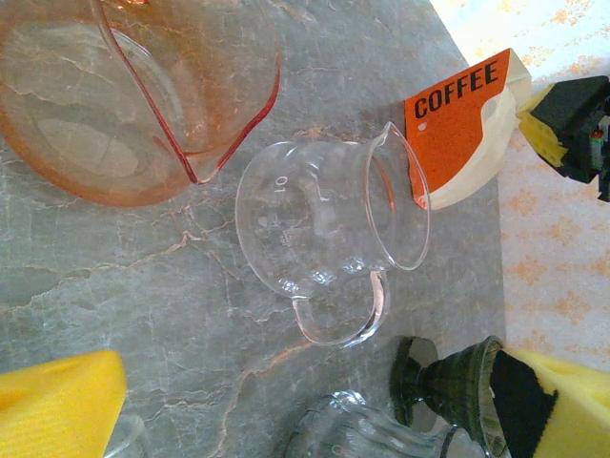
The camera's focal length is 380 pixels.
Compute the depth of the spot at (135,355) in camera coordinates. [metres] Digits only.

0.185

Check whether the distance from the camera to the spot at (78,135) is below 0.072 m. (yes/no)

no

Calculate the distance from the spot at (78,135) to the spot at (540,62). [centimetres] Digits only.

79.2

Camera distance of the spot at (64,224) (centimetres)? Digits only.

16.8

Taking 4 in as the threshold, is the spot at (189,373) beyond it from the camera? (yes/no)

yes

